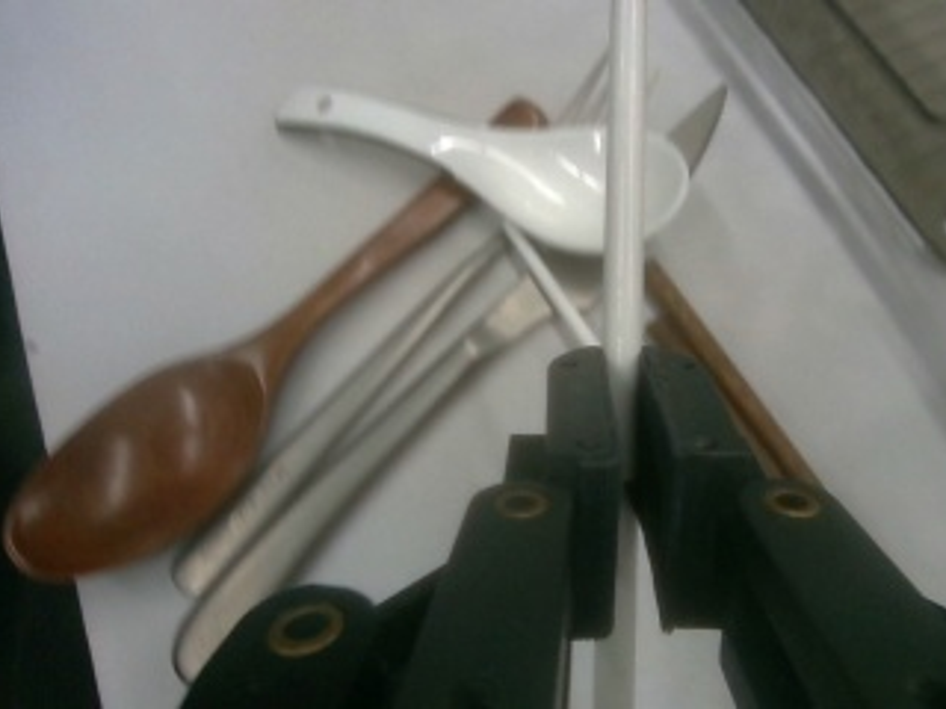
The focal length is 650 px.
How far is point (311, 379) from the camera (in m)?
0.180
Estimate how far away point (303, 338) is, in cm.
17.3
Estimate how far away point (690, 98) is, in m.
0.219
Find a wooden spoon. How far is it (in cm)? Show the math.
Pixel: (152, 462)
Edges: (28, 573), (466, 189)
Size in pixels = √((466 − 28)² + (573 − 189)²) = 582 px
True size ≈ 14.5 cm
Distance from the camera = focal length × true size / size in pixels = 650 × 14.5 / 582 = 16.2 cm
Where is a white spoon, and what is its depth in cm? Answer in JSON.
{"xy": [530, 169], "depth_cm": 19.0}
